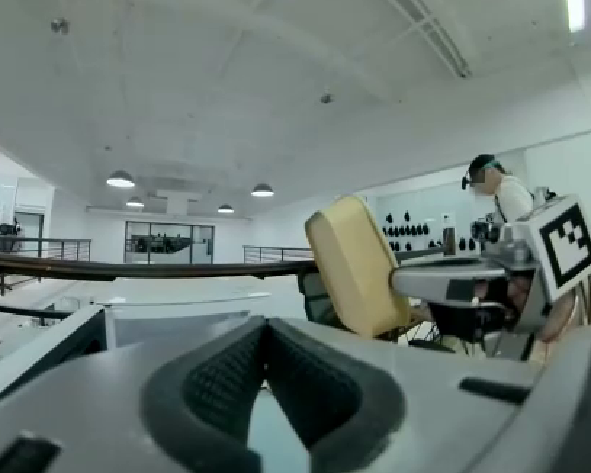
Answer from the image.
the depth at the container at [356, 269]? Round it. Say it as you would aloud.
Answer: Twenty centimetres.
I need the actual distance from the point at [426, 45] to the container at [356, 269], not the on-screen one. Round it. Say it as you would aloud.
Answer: Three hundred fifty-seven centimetres.
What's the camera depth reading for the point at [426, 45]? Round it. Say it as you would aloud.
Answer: Two hundred six centimetres.
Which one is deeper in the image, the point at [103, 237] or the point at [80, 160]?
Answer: The point at [103, 237].
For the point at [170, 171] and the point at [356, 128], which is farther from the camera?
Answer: The point at [170, 171].
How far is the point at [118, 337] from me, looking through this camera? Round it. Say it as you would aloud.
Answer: Thirty-three centimetres.
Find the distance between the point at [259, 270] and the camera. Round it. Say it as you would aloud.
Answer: One hundred four centimetres.
